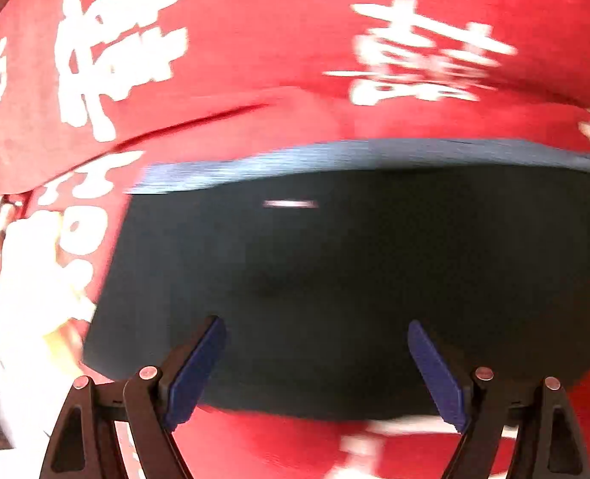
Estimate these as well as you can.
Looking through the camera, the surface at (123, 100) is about 198 mm away.
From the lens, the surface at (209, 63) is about 192 mm away.
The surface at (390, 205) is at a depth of 167 mm.
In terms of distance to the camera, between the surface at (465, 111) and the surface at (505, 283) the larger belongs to the surface at (465, 111).
